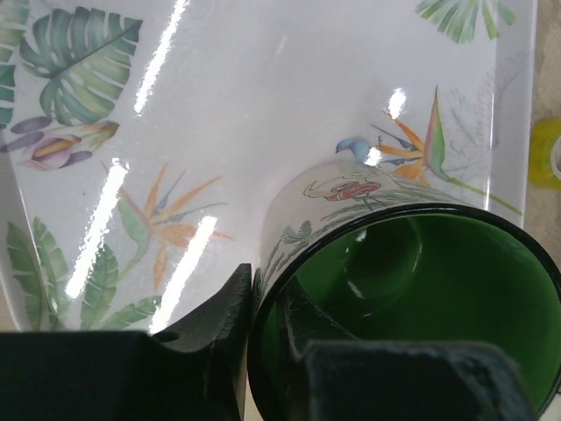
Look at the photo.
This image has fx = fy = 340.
Input: Compute the depth of the green cup at 412,298 in camera coordinates.
A) 179 mm B) 967 mm C) 551 mm D) 315 mm
Output: A)
Input: Please report the distance between the lens and pixel 322,13.
A) 365 mm B) 184 mm
Output: B)
Input: I want to know how far the green cup at 412,298 is from pixel 63,153.
A) 356 mm B) 206 mm C) 69 mm D) 119 mm
Output: B)
Input: Checking: how far is pixel 397,137 from my camera right now?
A) 424 mm B) 883 mm C) 203 mm
Output: C)
Input: Is distance camera to pixel 63,153 smaller than 300 mm?
A) Yes B) No
Output: A)
Input: Tell me how far into the scene pixel 406,159 sits, measured from the camera.
A) 124 mm B) 207 mm
Output: B)
Input: What depth would a depth sensor at the camera report for pixel 228,242?
A) 208 mm B) 296 mm
Output: A)
